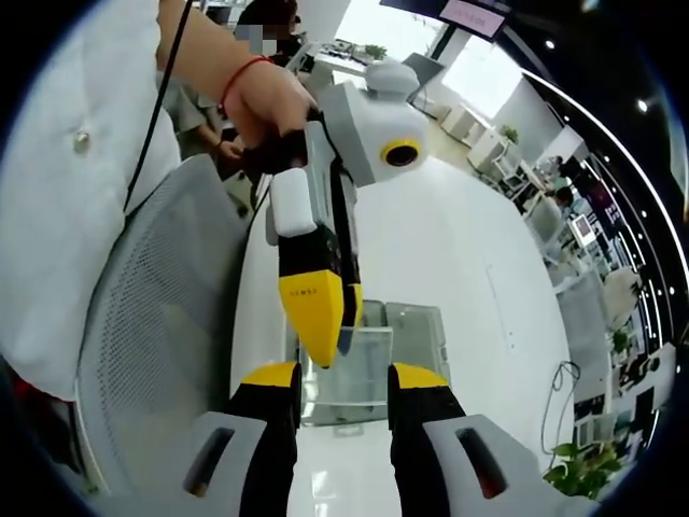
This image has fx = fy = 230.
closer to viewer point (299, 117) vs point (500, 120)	point (299, 117)
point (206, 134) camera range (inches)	23
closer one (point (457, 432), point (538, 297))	point (457, 432)
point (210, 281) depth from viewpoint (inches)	10
